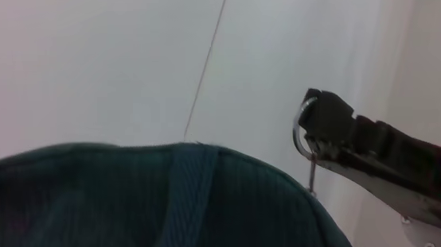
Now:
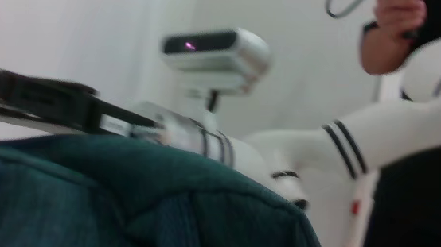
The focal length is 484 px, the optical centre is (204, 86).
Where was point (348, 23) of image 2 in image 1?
out of view
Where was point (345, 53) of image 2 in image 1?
out of view
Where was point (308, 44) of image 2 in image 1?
out of view
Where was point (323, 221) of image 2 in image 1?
out of view
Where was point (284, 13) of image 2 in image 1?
out of view
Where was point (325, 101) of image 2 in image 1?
out of view
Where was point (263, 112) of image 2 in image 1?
out of view
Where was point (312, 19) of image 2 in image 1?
out of view
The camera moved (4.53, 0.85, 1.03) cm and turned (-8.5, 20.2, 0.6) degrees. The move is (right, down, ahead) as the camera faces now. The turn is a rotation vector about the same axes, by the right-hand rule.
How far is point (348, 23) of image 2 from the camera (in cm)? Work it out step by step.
Same point in image 1: out of view, so can't triangulate
Estimated depth ≈ 137.5 cm
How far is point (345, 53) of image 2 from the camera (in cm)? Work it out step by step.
Same point in image 1: out of view, so can't triangulate
Estimated depth ≈ 137.6 cm
